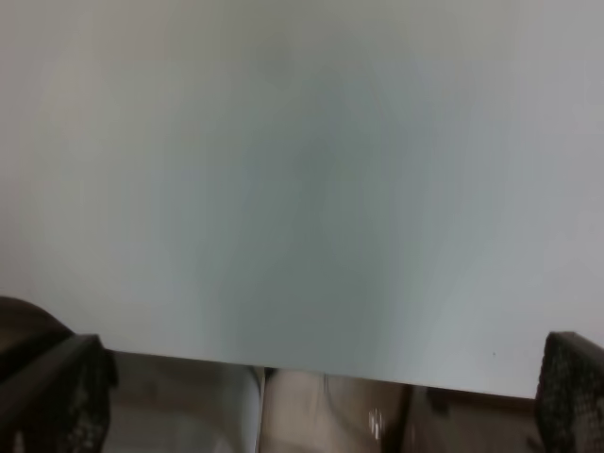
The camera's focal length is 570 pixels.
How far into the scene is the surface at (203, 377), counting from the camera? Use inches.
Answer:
I'd say 14.8 inches.
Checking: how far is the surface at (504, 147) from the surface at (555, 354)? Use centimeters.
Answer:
Somewhere around 22.1 centimeters.
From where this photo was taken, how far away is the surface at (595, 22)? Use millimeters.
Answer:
302 millimeters, roughly.
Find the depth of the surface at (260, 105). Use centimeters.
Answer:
Looks like 31.7 centimeters.
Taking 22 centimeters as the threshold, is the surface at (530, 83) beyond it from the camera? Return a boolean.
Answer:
true
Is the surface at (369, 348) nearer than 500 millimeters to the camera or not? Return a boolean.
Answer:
true
